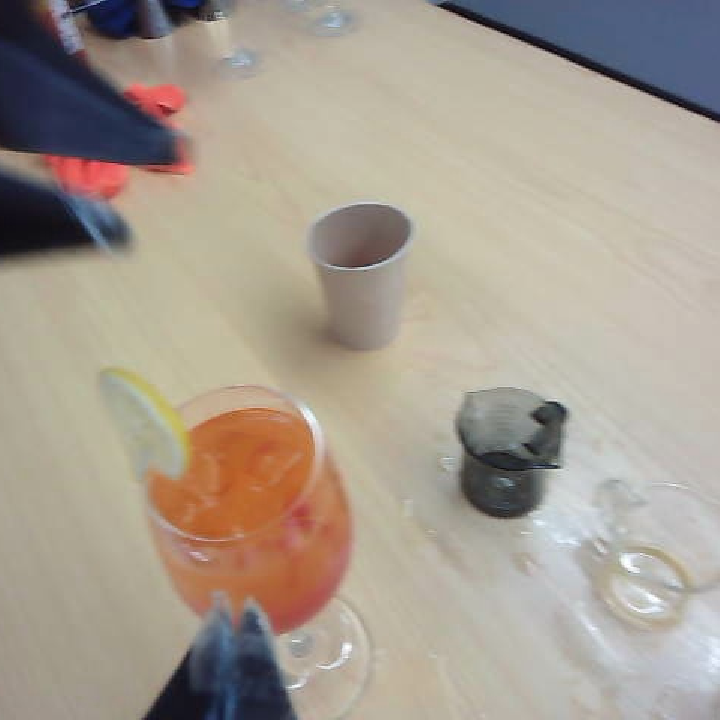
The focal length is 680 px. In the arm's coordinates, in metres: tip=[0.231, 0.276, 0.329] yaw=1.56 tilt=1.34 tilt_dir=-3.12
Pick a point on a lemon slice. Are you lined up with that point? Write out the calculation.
Lemon slice: at (158, 438)
Going straight down, the gripper lands: below the picture
Error right in the picture ~ -0.054 m
Error up in the picture ~ 0.106 m
Picture right, in the arm's axes = (cos(yaw), sin(yaw)) = (cos(1.56), sin(1.56)) = (0.011, 1.000)
Picture up, in the arm's axes = (-sin(yaw), cos(yaw)) = (-1.000, 0.011)
Move = error right * picture right + error up * picture up = -0.054 * (0.011, 1.000) + 0.106 * (-1.000, 0.011) = (-0.107, -0.053) m
Target = tip + move = (0.231, 0.276) + (-0.107, -0.053) = (0.124, 0.223) m
Length of the move = sqrt((-0.107)**2 + (-0.053)**2) = 0.119 m
Lined up (within 0.02 m)? 0.119 >= 0.02, so no
